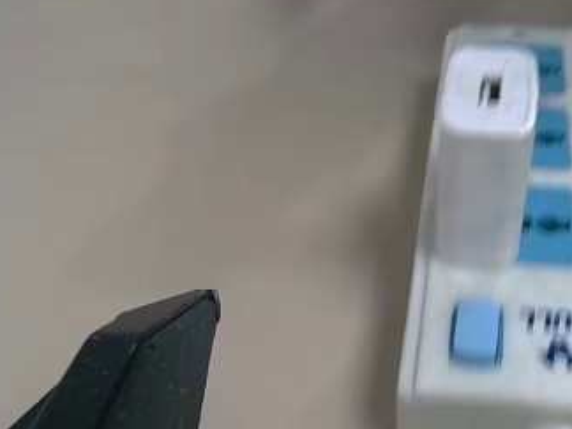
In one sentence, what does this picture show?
It shows a black gripper finger near a white and blue power strip that has a white adapter plugged into it.

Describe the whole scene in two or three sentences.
A white power strip with blue socket areas runs along the right side of a plain beige-grey surface, with a white plug-in adapter standing on it and a blue button near its lower end. A black gripper finger reaches in from the lower left. The picture is rather blurry, especially around the power strip.

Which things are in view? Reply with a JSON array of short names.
["white power strip", "white plug-in adapter", "blue button", "black gripper finger", "beige-grey surface"]

Any idea how wide the small bluish switch at (474, 334) is (centimeters)?
1.1

